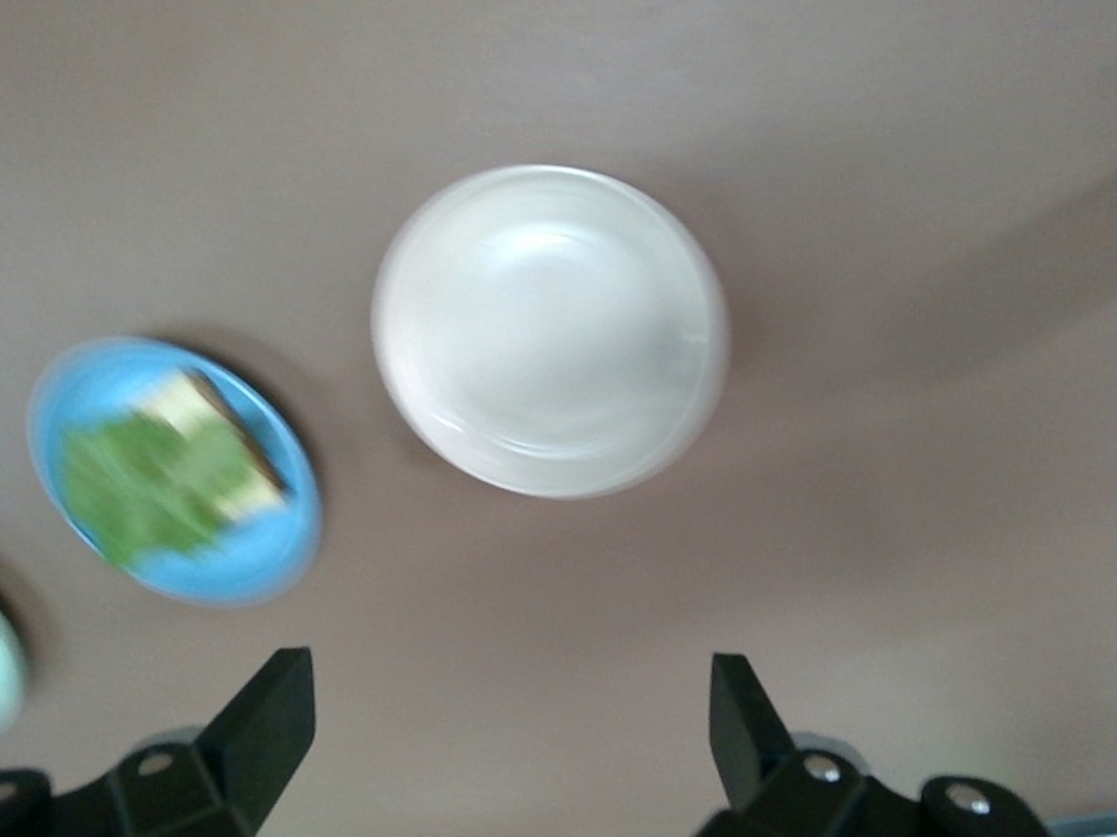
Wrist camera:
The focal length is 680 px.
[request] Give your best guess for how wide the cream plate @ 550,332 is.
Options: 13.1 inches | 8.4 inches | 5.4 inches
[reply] 8.4 inches
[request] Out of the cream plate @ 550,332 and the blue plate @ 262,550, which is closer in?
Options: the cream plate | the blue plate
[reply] the cream plate
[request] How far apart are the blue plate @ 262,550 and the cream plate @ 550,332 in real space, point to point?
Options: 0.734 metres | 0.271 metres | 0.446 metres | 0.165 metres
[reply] 0.271 metres
